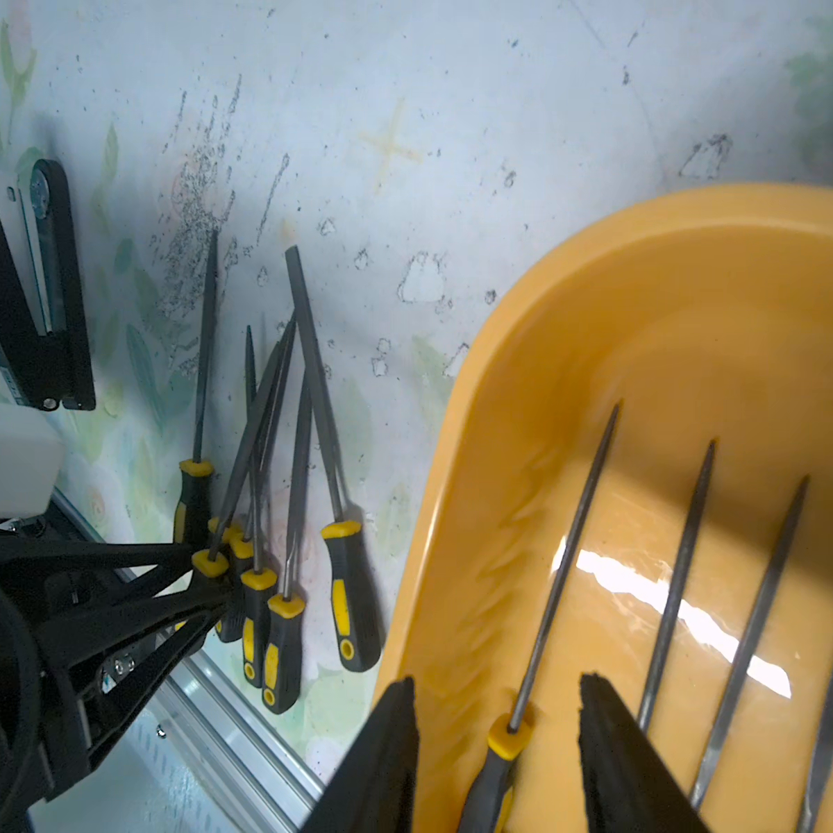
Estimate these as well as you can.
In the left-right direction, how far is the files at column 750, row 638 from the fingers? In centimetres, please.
right by 7.5 centimetres
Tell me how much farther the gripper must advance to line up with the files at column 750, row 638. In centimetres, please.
3.3 centimetres
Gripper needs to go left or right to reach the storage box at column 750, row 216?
right
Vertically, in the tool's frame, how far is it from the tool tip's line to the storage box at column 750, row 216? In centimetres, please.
up by 8.3 centimetres
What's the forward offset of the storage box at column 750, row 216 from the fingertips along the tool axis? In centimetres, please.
1.4 centimetres
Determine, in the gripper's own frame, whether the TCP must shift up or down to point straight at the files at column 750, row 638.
down
